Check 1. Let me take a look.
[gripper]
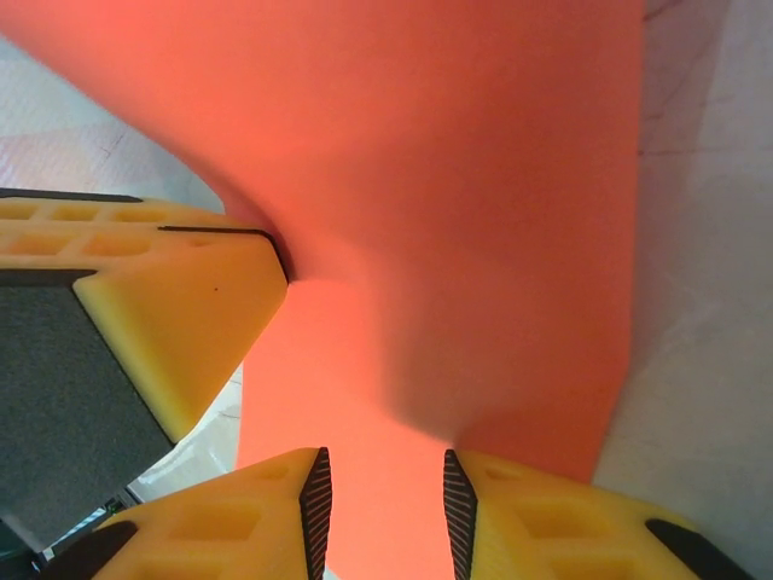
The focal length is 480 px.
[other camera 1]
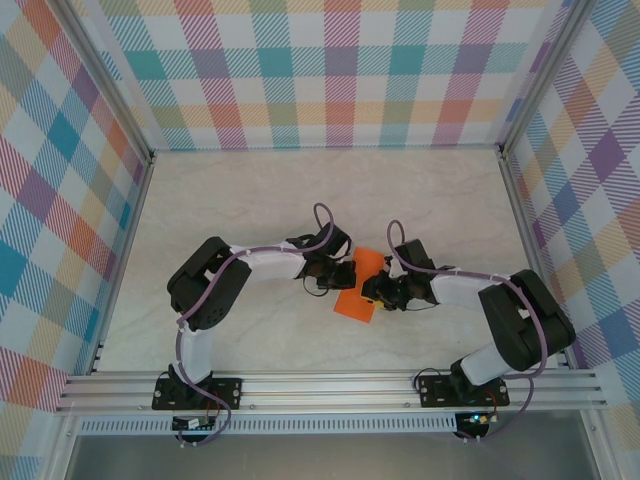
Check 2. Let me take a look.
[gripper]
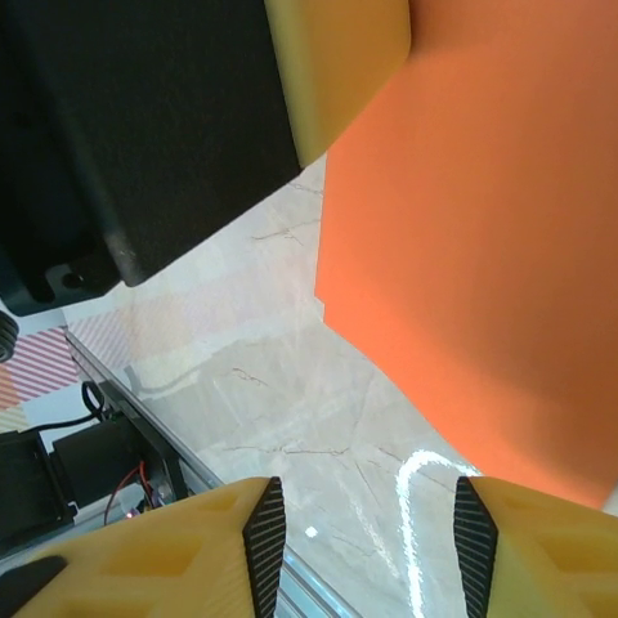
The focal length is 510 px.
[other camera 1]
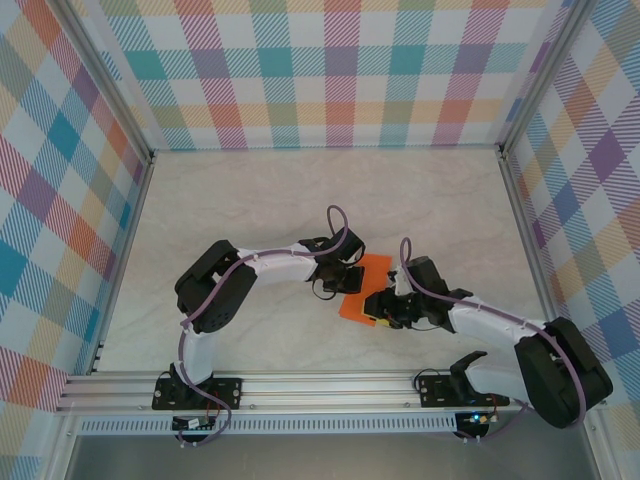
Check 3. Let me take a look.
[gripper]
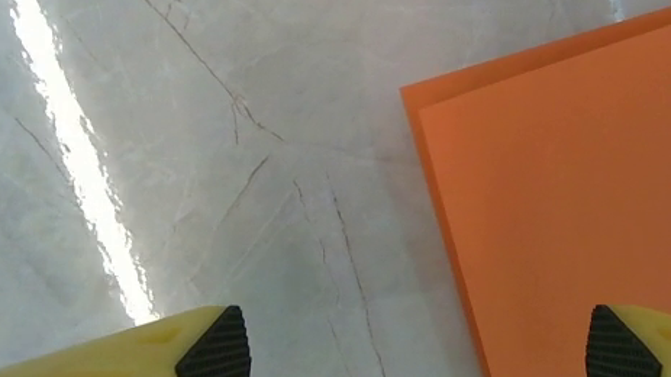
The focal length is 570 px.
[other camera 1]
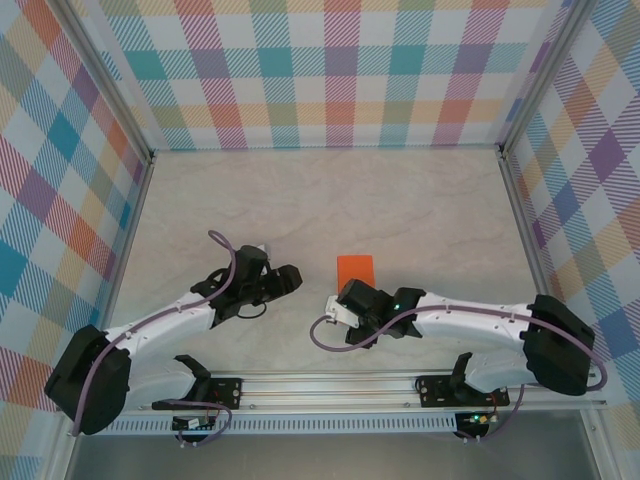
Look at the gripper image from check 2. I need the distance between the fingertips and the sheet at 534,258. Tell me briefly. Around 5.5 cm to the sheet at 534,258.
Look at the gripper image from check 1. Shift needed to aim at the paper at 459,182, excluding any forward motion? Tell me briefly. Just 1.0 cm right and 5.7 cm up.
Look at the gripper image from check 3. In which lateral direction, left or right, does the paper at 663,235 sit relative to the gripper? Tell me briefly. Right for the paper at 663,235.
